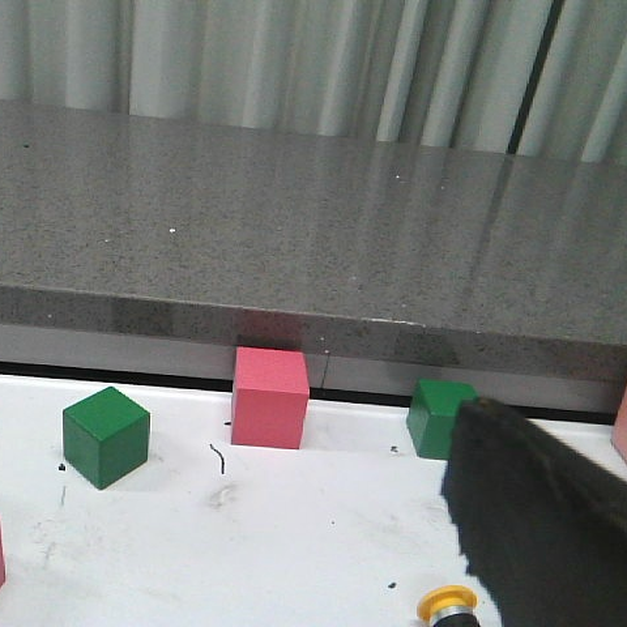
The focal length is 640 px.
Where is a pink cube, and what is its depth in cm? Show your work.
Location: (272, 391)
Edge pixels: (266, 445), (274, 350)
Apparent size = sqrt((274 - 266)^2 + (445 - 350)^2) = 95 px
True size ≈ 8.1 cm
Depth = focal length * true size / apparent size = 640 * 8.1 / 95 = 54.6 cm
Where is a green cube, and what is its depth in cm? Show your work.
Location: (106, 425)
Edge pixels: (66, 459), (145, 410)
Apparent size = sqrt((145 - 66)^2 + (459 - 410)^2) = 93 px
True size ≈ 7.4 cm
Depth = focal length * true size / apparent size = 640 * 7.4 / 93 = 50.9 cm
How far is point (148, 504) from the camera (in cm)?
47.7
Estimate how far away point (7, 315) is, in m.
0.571
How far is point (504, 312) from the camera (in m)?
0.596
